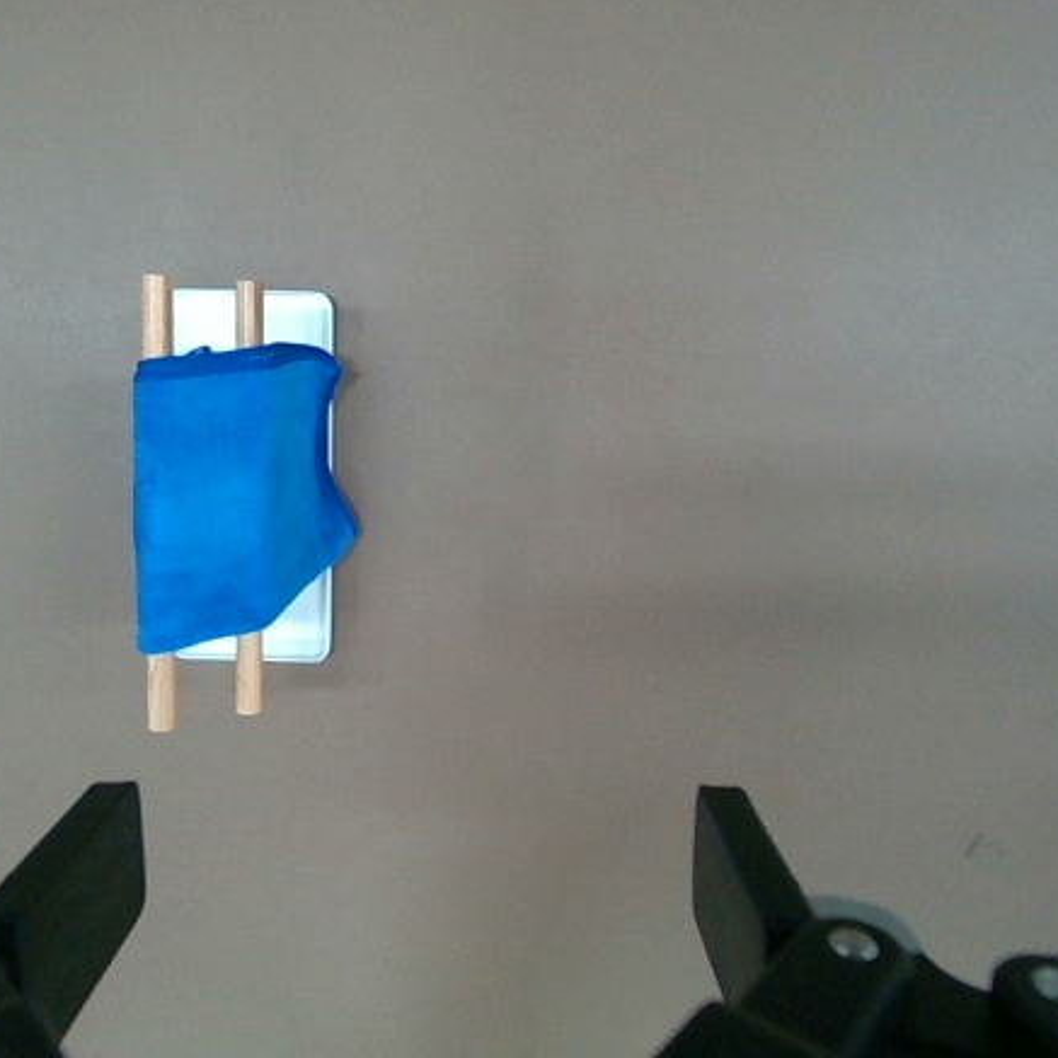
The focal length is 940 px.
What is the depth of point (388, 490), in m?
0.623
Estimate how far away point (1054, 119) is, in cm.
59.7
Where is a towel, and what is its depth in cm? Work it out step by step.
Pixel: (245, 519)
Opposite edges: (237, 353), (248, 631)
Size in pixels = sqrt((248 - 237)^2 + (631 - 353)^2) = 278 px
Actual size: about 15.1 cm
Depth = focal length * actual size / size in pixels = 940 * 15.1 / 278 = 51.1 cm
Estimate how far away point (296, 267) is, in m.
0.607
